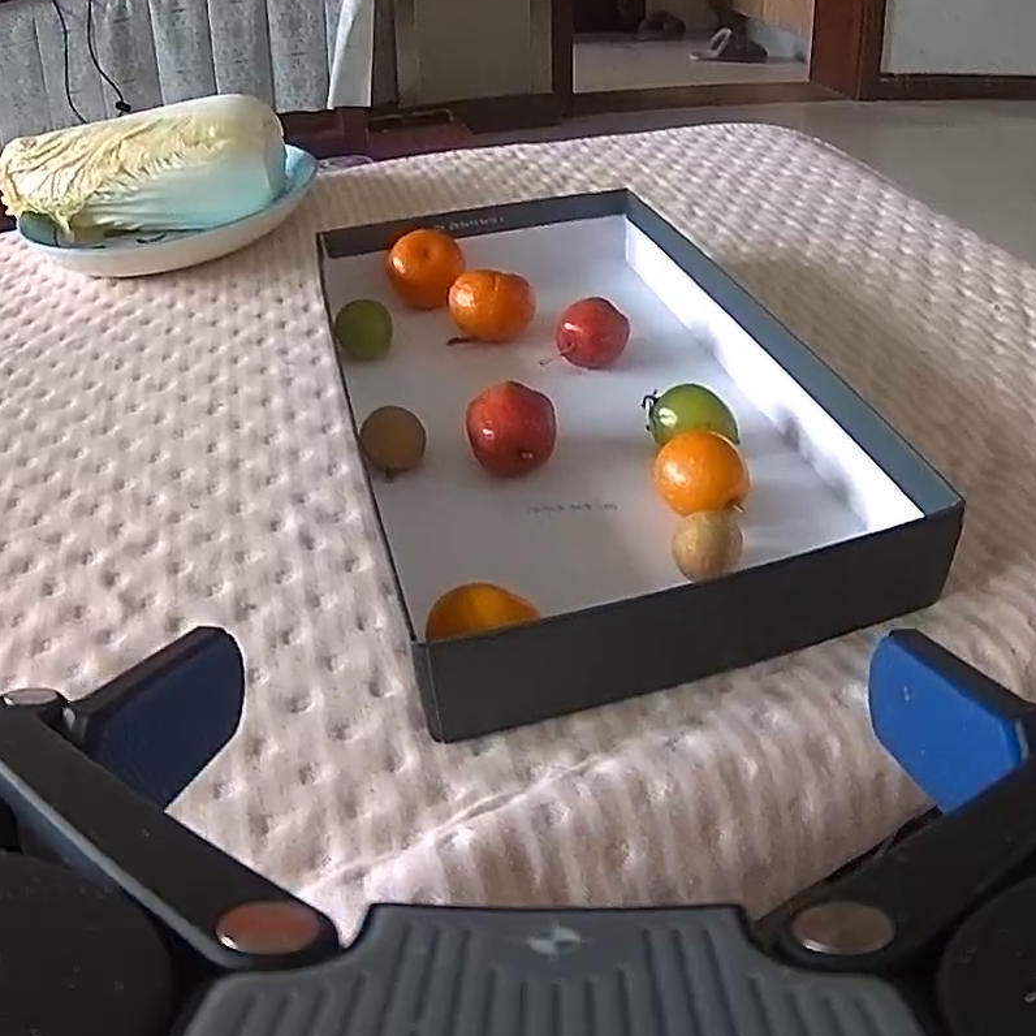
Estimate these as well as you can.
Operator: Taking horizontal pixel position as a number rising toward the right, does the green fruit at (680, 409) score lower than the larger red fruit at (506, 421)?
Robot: no
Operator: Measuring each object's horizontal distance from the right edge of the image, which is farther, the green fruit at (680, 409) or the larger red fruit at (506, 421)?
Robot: the larger red fruit
